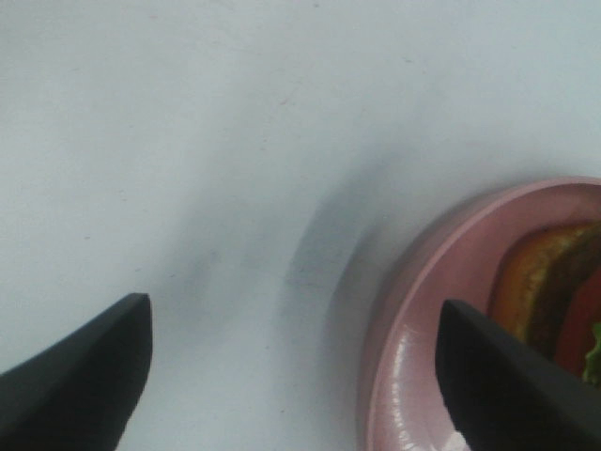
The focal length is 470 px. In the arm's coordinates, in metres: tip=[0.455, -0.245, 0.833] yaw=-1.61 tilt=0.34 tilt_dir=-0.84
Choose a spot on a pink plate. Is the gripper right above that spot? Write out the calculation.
Pink plate: at (452, 262)
Spot straight below the gripper: (249, 258)
Offset right in the image ≈ 0.092 m
Offset up in the image ≈ -0.004 m
Image right, in the arm's axes = (cos(yaw), sin(yaw)) = (cos(-1.61), sin(-1.61)) = (-0.039, -0.999)
Image up, in the arm's axes = (-sin(yaw), cos(yaw)) = (0.999, -0.039)
Move = offset right × image right + offset up × image up = 0.092 × (-0.039, -0.999) + (-0.004) × (0.999, -0.039) = (-0.008, -0.092) m
New position = tip + move = (0.455, -0.245) + (-0.008, -0.092) = (0.447, -0.337) m
Length of the move = √((-0.008)² + (-0.092)²) = 0.092 m
Lined up (within 0.02 m)? 0.092 ≥ 0.02, so no
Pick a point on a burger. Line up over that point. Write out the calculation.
Burger: at (546, 303)
Spot straight below the gripper: (249, 258)
Offset right in the image ≈ 0.119 m
Offset up in the image ≈ -0.016 m
Image right, in the arm's axes = (cos(yaw), sin(yaw)) = (cos(-1.61), sin(-1.61)) = (-0.039, -0.999)
Image up, in the arm's axes = (-sin(yaw), cos(yaw)) = (0.999, -0.039)
Move = offset right × image right + offset up × image up = 0.119 × (-0.039, -0.999) + (-0.016) × (0.999, -0.039) = (-0.021, -0.118) m
New position = tip + move = (0.455, -0.245) + (-0.021, -0.118) = (0.434, -0.363) m
Length of the move = √((-0.021)² + (-0.118)²) = 0.120 m
Lined up before the move (within 0.02 m)? 0.120 ≥ 0.02, so no
